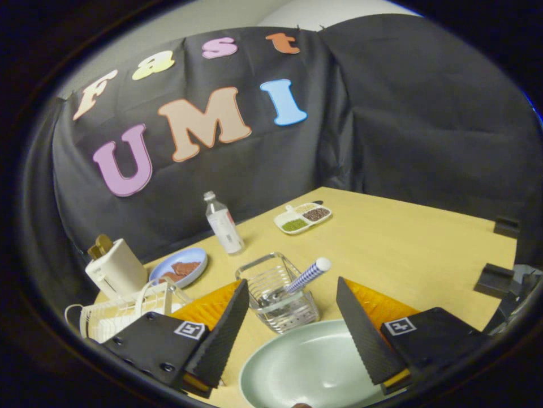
| the point at (412, 187) depth from viewpoint (cm) | 70.5 |
| estimated depth of the point at (224, 181) (cm) | 76.0 |
| sensor-to-point at (140, 166) distance (cm) | 62.0 |
| distance from camera to the point at (225, 115) (cm) | 69.2 |
| sensor-to-point at (306, 339) distance (cm) | 17.6 |
| range the point at (327, 227) to the point at (229, 151) (cm) | 53.5 |
| real distance the point at (306, 339) to the point at (412, 187) (cm) | 88.4 |
